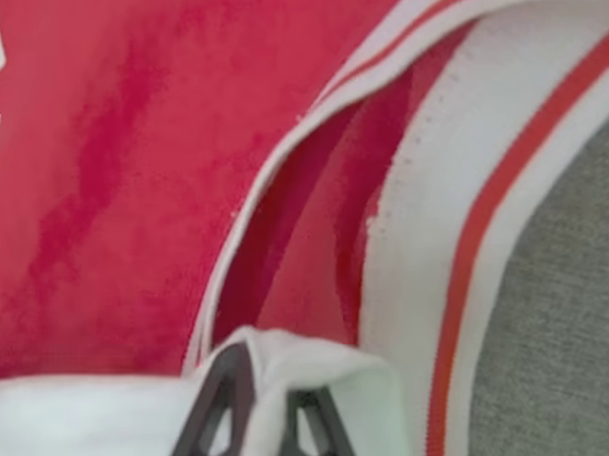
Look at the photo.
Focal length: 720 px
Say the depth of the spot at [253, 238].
0.136 m

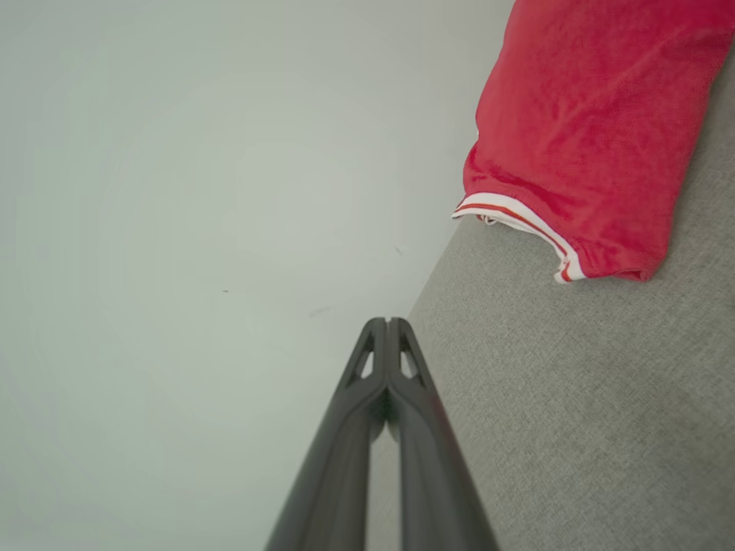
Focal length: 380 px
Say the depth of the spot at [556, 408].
0.190 m

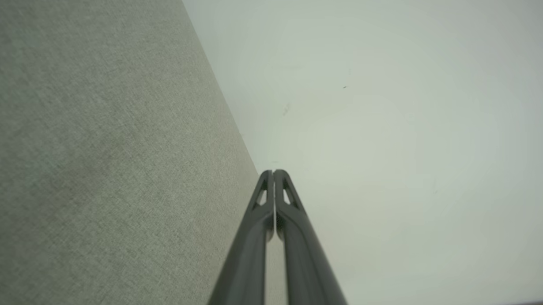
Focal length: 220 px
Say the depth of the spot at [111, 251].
0.130 m

